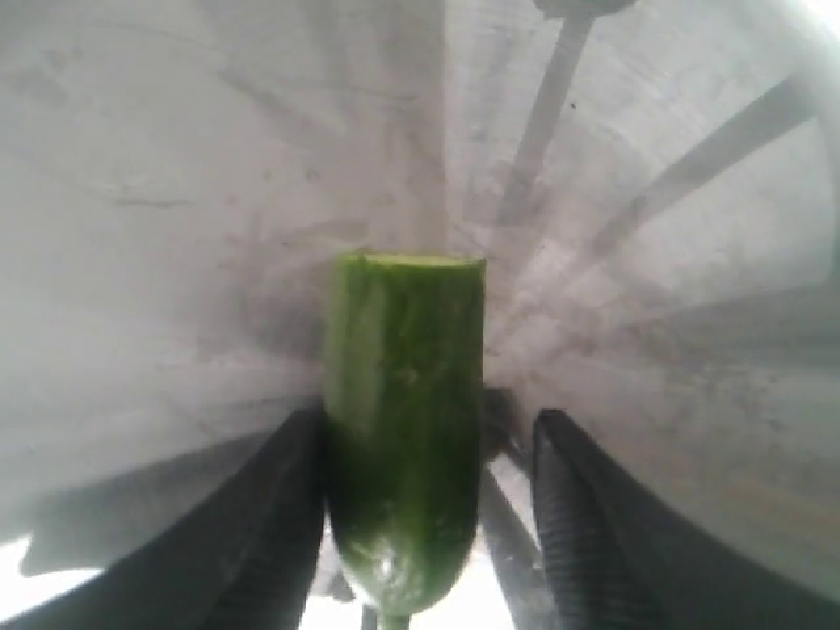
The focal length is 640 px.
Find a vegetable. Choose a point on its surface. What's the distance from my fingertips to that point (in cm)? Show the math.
Where the fingertips would meet: at (431, 479), depth ≈ 12.0 cm
Vegetable: at (407, 314), depth ≈ 10.2 cm
Forward = object depth − fingertip depth = 10.2 − 12.0 = -1.8 cm
Right of the fingertips ≈ -0.4 cm
Down from the fingertips ≈ -3.1 cm
Straight-line distance = √(forward² + right² + down²) = √((-1.8)² + (-0.4)² + (-3.1)²) = 3.6 cm
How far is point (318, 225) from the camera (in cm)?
13.2
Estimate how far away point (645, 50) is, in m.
0.143
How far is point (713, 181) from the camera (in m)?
0.146
